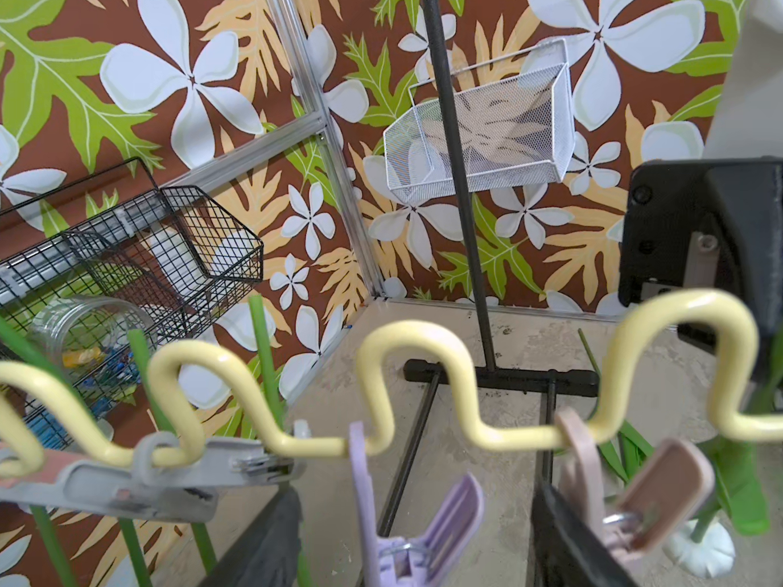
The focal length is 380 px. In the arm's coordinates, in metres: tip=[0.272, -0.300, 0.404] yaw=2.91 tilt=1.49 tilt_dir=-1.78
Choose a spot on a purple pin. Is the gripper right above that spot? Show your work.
Purple pin: pixel (411, 547)
Where the gripper would land: (428, 526)
Gap right in the picture ≈ -0.003 m
Gap up in the picture ≈ -0.009 m
Picture right, in the arm's axes = (cos(yaw), sin(yaw)) = (cos(2.91), sin(2.91)) = (-0.973, 0.230)
Picture up, in the arm's axes = (-sin(yaw), cos(yaw)) = (-0.230, -0.973)
Move = gap right × picture right + gap up × picture up = -0.003 × (-0.973, 0.230) + (-0.009) × (-0.230, -0.973) = (0.005, 0.008) m
New position = tip + move = (0.272, -0.300) + (0.005, 0.008) = (0.277, -0.292) m
Length of the move = √(0.005² + 0.008²) = 0.009 m
Lined up (within 0.02 m)? 0.009 < 0.02, so yes
